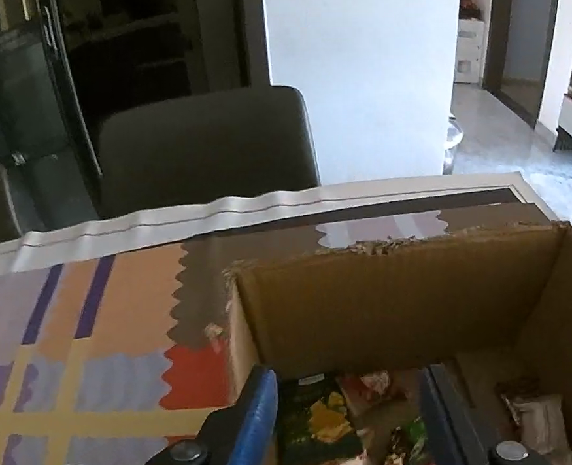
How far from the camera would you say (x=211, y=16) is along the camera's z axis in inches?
48.64

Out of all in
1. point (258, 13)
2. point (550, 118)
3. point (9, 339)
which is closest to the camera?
point (9, 339)

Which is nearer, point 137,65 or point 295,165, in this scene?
point 295,165

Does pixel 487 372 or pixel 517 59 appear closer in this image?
pixel 487 372

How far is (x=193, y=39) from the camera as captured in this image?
1.345 m

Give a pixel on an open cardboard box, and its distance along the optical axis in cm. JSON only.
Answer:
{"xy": [405, 287], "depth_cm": 24.4}

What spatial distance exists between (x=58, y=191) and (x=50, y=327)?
1377 millimetres

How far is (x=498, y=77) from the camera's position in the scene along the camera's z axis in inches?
116.10

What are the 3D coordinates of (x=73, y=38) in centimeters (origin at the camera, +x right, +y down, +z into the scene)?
(-183.3, -164.8, 276.5)

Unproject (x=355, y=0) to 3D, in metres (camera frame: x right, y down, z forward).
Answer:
(0.178, -0.690, 1.034)

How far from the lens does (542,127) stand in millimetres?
2207

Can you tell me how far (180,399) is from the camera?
0.325 m

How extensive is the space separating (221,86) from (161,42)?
175.7cm

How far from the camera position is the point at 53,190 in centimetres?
154.3

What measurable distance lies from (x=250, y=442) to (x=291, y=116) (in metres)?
0.593

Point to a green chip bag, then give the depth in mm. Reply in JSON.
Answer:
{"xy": [317, 421], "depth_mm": 247}

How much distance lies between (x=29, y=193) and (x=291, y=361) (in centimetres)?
172.5

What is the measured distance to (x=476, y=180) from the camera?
545mm

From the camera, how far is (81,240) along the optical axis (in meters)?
0.542
